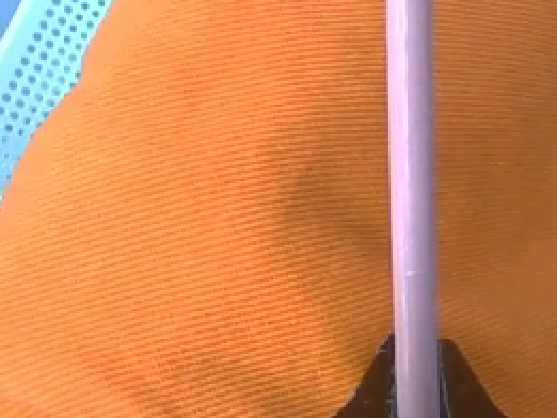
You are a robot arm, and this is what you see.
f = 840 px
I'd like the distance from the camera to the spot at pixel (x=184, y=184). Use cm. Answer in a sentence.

From the look of it, the spot at pixel (x=184, y=184) is 14.5 cm from the camera.

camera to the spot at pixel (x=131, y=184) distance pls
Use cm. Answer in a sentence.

In this image, the depth of the spot at pixel (x=131, y=184) is roughly 14.3 cm.

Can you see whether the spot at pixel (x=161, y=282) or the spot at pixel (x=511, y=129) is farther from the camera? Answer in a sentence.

Of the spot at pixel (x=161, y=282) and the spot at pixel (x=511, y=129), the one sitting further away is the spot at pixel (x=511, y=129).

